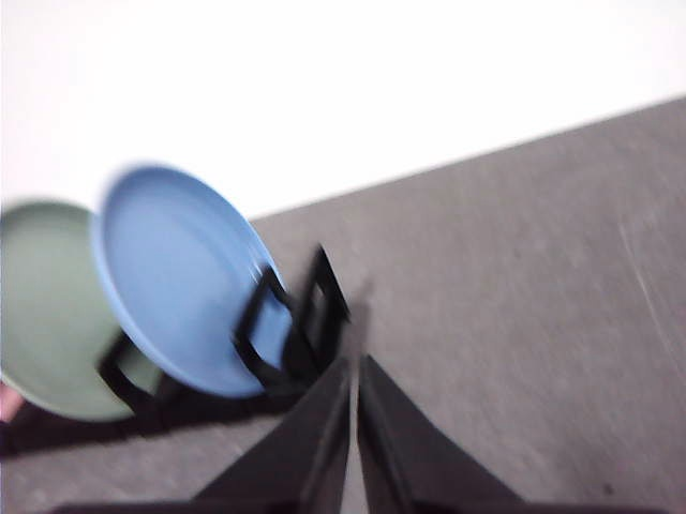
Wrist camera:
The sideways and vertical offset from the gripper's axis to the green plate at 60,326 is 24.6 cm left and 13.2 cm down.
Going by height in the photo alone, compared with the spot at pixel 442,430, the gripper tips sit higher.
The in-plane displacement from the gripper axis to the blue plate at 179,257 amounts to 14.3 cm left and 7.5 cm down.
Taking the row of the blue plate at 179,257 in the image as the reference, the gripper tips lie below it.
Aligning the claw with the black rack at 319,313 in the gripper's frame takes 2.7 cm left and 12.3 cm down.
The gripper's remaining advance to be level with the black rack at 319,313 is 26.3 cm.
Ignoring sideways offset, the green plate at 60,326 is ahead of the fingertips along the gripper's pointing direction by 25.7 cm.
